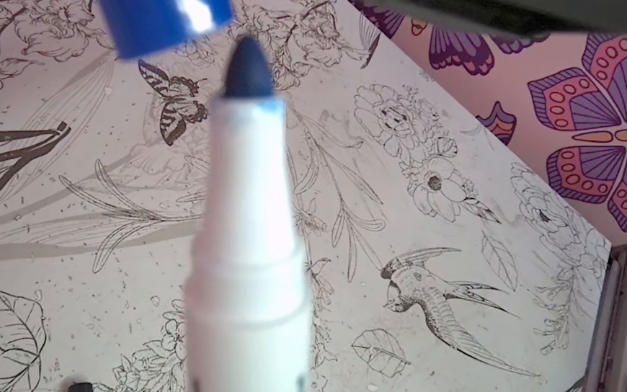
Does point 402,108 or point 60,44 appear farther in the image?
point 402,108

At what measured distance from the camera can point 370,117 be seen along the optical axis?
546mm

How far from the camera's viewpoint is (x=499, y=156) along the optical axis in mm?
636

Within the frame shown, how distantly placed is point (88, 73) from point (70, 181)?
0.106 metres

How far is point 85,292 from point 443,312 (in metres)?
0.293

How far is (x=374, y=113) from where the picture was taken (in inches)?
21.91

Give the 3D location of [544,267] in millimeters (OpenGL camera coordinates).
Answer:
(233, -67, -554)

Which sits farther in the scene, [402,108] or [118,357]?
[402,108]

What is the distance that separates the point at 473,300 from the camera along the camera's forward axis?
1.541ft

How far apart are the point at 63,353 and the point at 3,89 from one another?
7.54 inches

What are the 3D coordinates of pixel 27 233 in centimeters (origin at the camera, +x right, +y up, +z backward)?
(-18.2, -2.2, -28.7)

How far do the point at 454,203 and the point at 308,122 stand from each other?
17.4 centimetres

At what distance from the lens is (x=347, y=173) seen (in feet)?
1.557

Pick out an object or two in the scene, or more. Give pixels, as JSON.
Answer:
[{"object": "blue-tipped pen", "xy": [248, 308]}]

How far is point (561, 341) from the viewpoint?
500 millimetres

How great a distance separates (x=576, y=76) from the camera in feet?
2.072

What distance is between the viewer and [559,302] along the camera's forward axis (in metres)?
0.534
